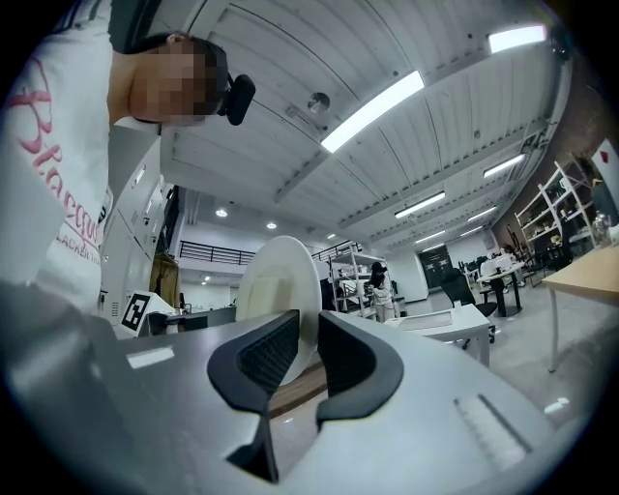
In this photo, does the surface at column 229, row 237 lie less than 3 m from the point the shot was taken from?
No.

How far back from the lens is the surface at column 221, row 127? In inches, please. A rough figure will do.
48 in.

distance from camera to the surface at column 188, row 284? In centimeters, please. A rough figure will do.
706 cm.

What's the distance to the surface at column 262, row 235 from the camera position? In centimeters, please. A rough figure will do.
812 cm.

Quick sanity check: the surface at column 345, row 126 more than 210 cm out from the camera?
No.

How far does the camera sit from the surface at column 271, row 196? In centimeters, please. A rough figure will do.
237 cm.

